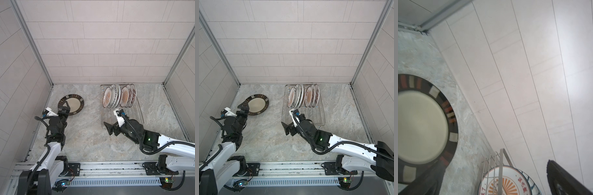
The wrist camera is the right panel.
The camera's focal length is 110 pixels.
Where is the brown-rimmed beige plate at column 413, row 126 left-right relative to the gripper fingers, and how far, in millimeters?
Roughly 177 mm to the left.
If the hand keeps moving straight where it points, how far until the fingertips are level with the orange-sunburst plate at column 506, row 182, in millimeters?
Approx. 173 mm.
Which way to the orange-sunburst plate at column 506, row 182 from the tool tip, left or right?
Right, judging by the image.
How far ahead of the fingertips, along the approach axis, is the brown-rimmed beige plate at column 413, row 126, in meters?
0.136 m ahead.
